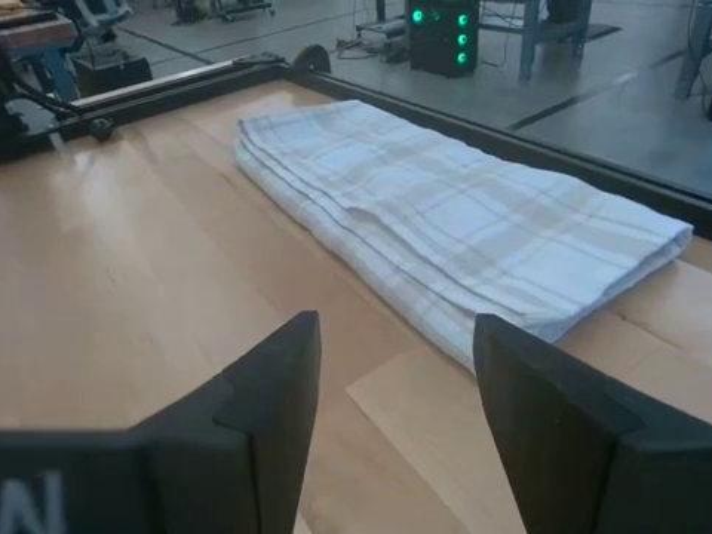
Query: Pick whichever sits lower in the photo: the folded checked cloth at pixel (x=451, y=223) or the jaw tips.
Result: The jaw tips.
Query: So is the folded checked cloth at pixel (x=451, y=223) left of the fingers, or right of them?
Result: Right.
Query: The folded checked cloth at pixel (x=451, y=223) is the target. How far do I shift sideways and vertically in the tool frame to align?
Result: 54 millimeters to the right / 27 millimeters down.
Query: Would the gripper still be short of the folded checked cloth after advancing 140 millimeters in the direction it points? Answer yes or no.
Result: Yes.
